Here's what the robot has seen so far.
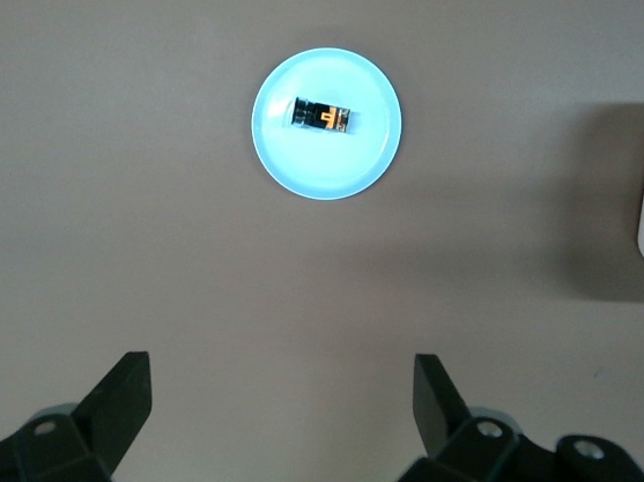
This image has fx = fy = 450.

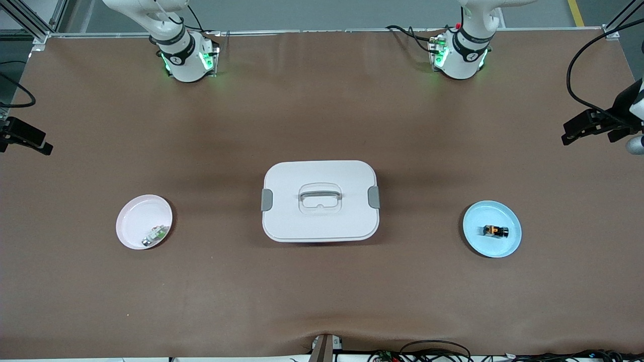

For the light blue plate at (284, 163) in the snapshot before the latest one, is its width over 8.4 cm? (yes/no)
Yes
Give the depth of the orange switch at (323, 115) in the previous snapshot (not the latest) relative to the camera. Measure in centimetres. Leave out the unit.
53.4
